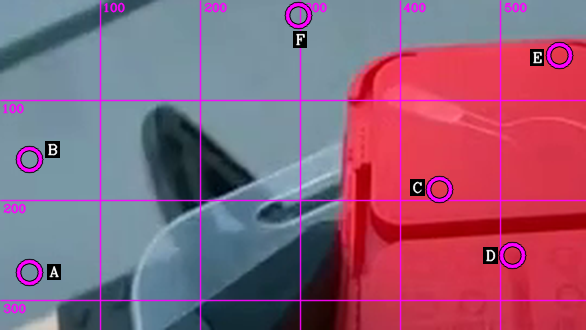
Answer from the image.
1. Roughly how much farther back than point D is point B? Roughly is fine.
I'd say 1.55 m.
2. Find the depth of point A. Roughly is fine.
Approximately 1.50 m.
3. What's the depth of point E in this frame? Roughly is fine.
About 0.10 m from the camera.
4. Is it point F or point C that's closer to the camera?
Point C, I think.
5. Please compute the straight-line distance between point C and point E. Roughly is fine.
I get 0.03 m.
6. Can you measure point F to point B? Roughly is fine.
It comes to 0.65 m.
